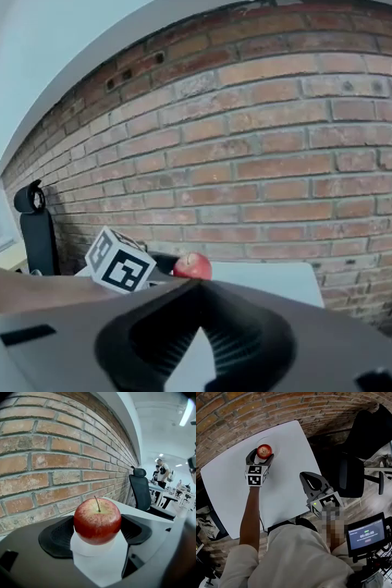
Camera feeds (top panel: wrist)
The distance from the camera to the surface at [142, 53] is 15.0 inches.
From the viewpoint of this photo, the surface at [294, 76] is 11.0 inches away.
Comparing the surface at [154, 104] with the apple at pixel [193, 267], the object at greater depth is the surface at [154, 104].
